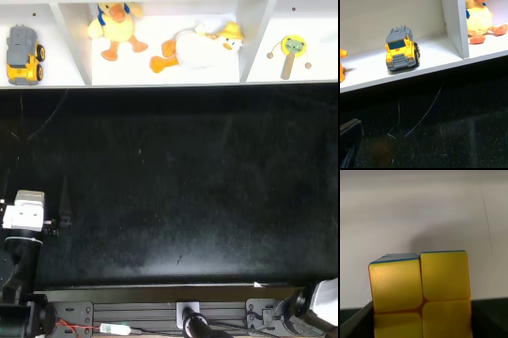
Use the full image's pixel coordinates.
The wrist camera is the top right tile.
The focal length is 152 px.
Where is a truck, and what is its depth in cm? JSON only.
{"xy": [401, 49], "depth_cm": 28.8}
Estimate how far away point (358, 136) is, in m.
0.098
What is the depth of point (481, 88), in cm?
36.0
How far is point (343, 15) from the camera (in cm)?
41.0
